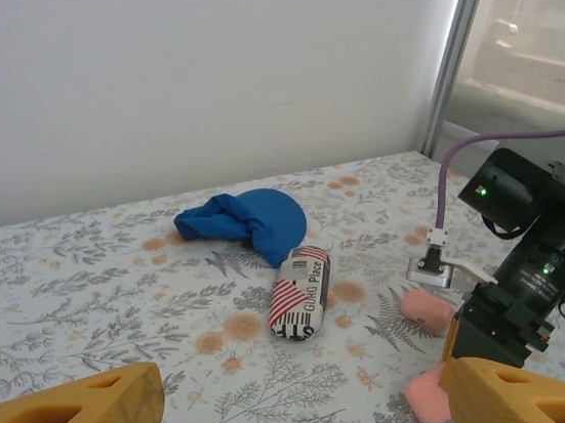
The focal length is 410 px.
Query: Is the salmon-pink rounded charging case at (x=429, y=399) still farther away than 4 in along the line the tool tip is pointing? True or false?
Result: True.
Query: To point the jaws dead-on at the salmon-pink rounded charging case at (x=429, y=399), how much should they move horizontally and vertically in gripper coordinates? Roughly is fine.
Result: Move 5 in to the right and 9 in down.
